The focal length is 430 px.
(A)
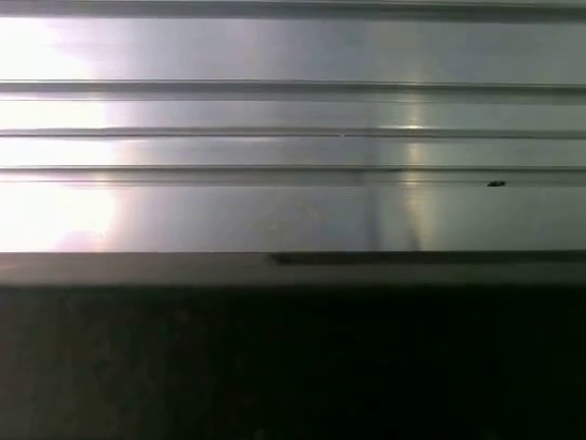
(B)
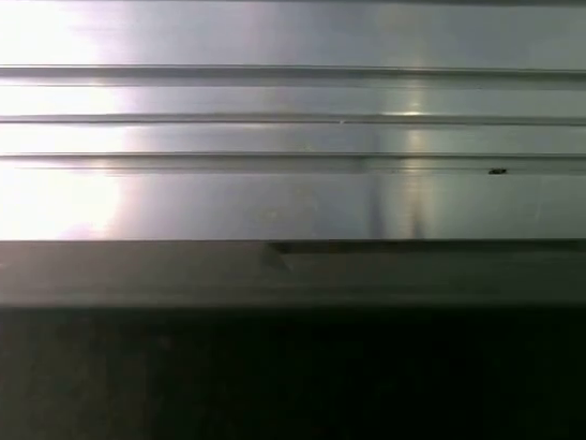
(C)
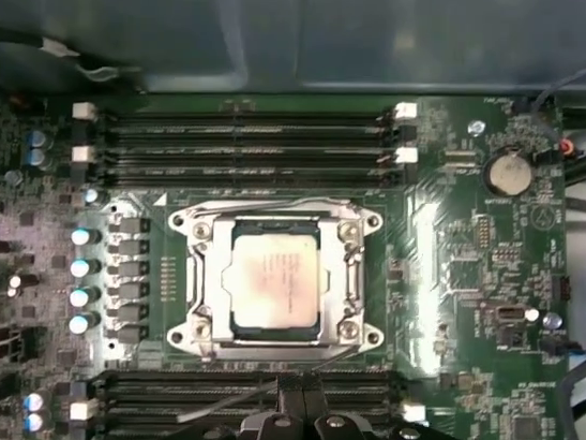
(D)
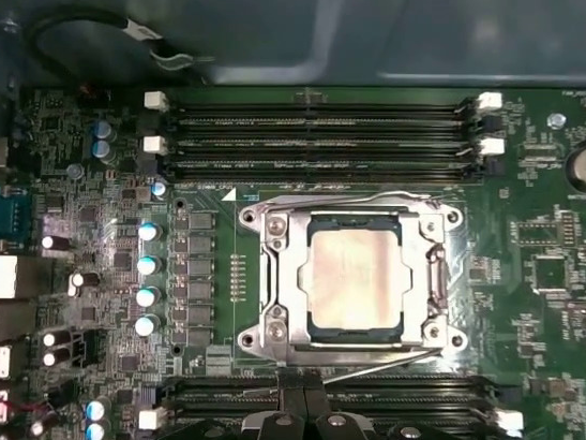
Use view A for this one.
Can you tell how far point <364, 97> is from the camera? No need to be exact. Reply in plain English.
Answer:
Roughly 0.21m from the viewpoint.
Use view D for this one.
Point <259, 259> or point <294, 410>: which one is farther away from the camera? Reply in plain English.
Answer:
Point <259, 259>, by depth.
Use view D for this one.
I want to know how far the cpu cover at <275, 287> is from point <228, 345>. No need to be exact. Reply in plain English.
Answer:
Best guess: 0.03m.
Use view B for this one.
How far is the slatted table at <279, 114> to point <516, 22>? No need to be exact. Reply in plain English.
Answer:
About 0.12m, straight-line.
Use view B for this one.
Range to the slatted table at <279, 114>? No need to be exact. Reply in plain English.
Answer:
The depth is 0.20m.
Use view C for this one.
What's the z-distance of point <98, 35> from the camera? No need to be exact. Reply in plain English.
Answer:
It's roughly 0.16m from the lens.
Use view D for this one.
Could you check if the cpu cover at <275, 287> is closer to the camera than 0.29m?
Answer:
yes
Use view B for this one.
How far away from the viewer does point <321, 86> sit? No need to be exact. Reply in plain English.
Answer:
0.20m.
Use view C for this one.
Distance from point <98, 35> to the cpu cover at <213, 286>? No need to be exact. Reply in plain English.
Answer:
It comes to 0.11m.
